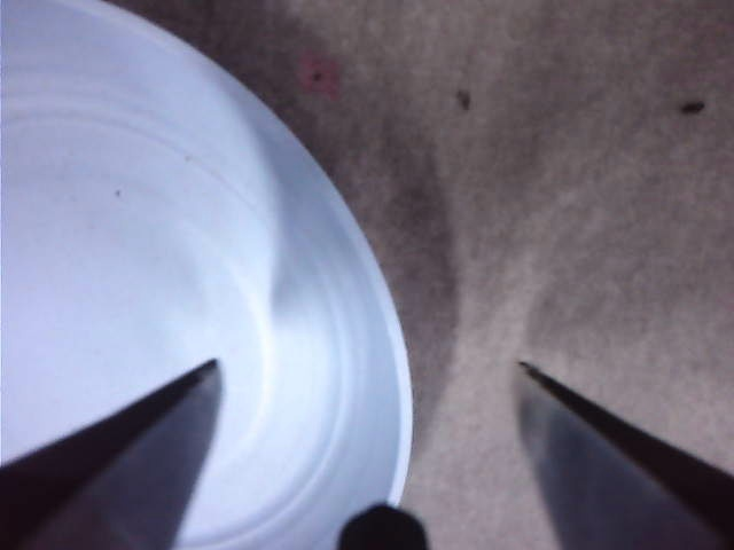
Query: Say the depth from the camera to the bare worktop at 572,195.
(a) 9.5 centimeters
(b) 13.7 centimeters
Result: b
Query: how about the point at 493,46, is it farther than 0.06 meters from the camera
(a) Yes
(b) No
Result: a
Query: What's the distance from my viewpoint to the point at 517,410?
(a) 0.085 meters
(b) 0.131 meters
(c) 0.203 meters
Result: b
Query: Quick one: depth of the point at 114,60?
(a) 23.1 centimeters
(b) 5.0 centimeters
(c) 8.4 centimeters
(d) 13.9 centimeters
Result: d
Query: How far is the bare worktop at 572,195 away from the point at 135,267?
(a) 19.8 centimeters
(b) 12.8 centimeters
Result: b
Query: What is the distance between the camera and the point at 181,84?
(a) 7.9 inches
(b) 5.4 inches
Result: b
